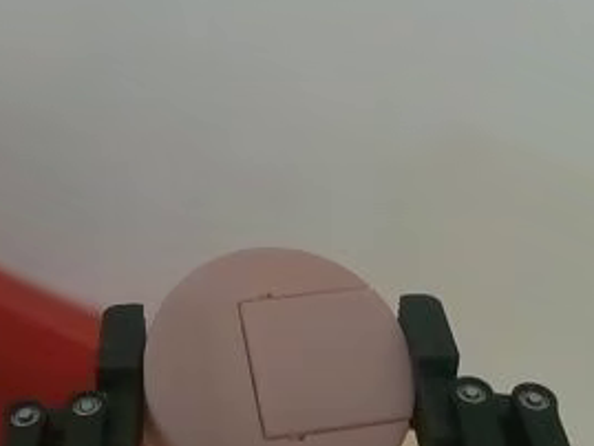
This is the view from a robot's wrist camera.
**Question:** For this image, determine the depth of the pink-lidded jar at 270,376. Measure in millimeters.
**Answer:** Estimated at 153 mm.

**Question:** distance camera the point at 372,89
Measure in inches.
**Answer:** About 10.9 in from the camera.

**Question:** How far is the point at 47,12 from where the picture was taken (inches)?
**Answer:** 11.8 in from the camera.

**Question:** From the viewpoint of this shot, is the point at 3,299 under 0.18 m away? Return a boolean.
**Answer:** false

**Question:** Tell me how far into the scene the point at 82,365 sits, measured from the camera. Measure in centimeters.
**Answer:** Maybe 36.0 cm.

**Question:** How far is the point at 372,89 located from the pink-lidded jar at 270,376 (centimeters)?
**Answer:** About 14.4 cm apart.

